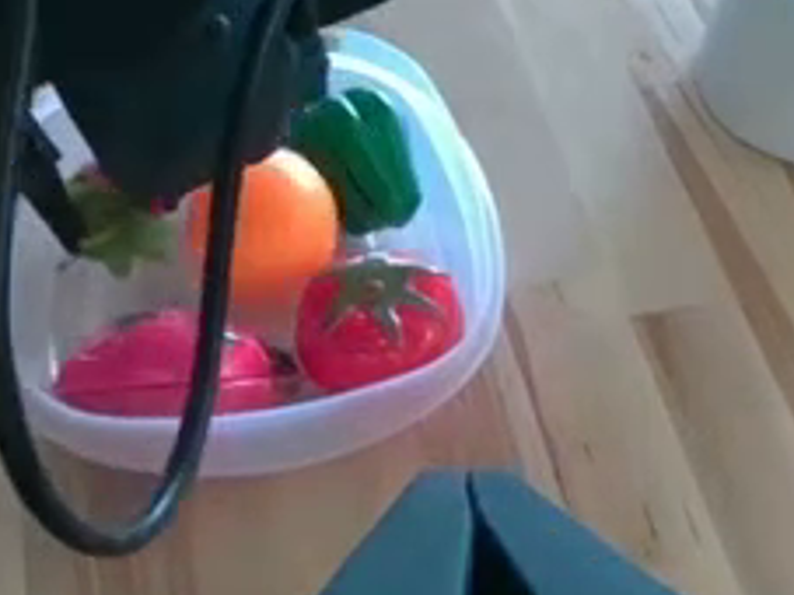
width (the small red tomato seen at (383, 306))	2 inches.
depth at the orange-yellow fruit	15 inches.
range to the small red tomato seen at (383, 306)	15 inches.
